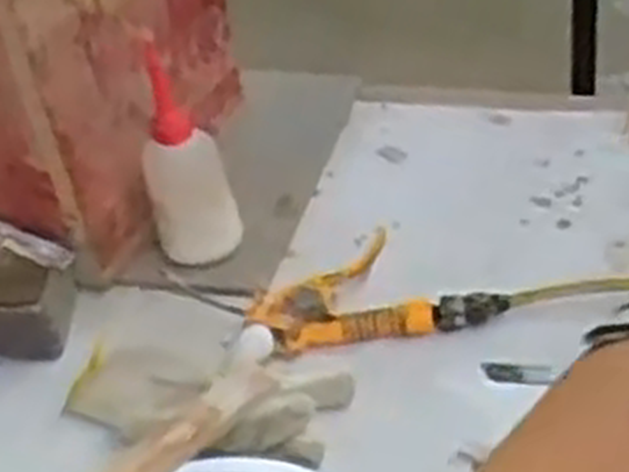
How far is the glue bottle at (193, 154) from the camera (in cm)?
90.8
